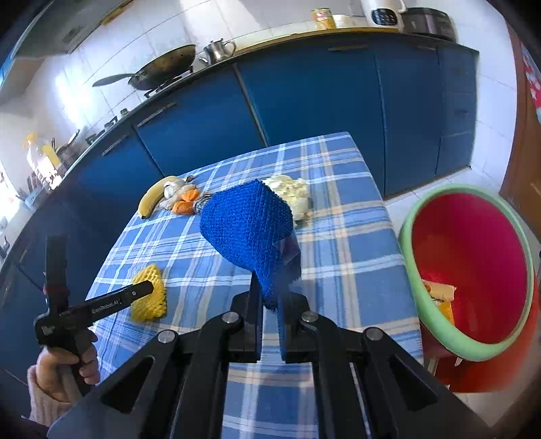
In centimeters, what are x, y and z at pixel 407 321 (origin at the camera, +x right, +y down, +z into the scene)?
(11.7, 8.2, 13.2)

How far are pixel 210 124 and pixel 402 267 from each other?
0.633 metres

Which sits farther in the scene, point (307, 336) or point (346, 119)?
point (346, 119)

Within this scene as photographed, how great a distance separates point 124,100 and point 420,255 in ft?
4.736

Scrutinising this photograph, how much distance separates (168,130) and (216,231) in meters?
0.621

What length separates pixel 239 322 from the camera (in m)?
0.076

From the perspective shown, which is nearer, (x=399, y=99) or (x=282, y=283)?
(x=282, y=283)

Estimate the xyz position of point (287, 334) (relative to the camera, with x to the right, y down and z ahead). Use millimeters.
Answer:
(7, 43, 73)

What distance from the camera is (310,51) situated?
45.9 centimetres

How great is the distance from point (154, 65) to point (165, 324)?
0.811 metres

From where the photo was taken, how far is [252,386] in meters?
0.137

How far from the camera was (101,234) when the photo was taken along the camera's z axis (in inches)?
30.22

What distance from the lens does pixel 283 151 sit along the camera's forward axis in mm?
413

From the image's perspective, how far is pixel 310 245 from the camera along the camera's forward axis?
0.740ft

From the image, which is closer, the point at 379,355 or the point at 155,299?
the point at 379,355

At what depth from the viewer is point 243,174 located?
1.280 ft

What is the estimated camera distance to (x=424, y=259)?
13.10 inches

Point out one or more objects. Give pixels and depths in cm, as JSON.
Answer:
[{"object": "blue knitted cloth", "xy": [247, 226], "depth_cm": 10.4}]
